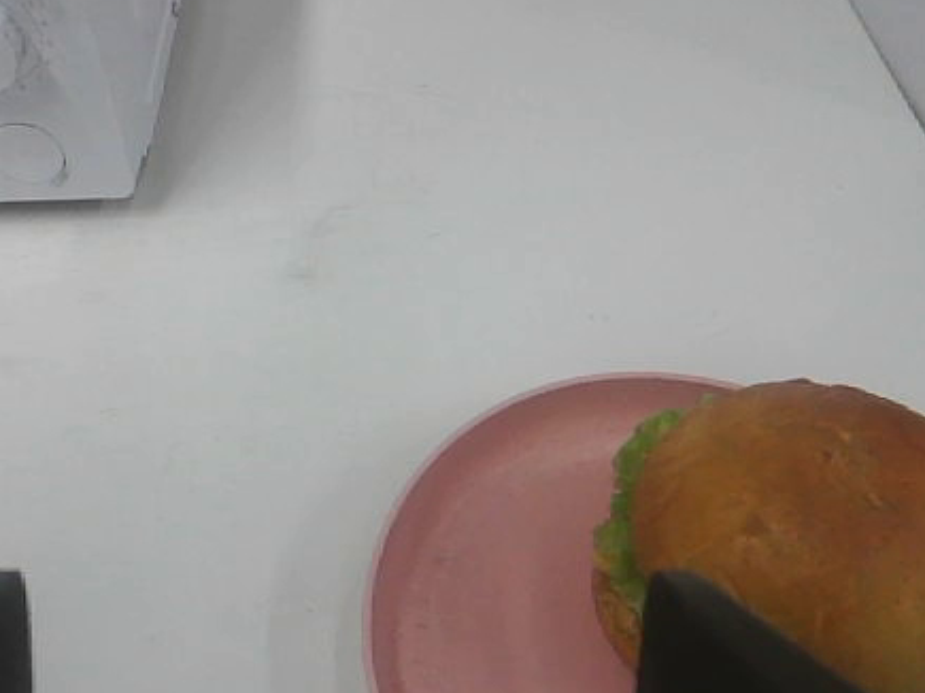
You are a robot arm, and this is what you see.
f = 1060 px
Would you need to add to the burger at 821,528's x-coordinate to reach the centre's x?
Options: yes | no
Answer: no
Is the burger at 821,528 lost if only the right half of the frame is kept?
Options: no | yes
Answer: no
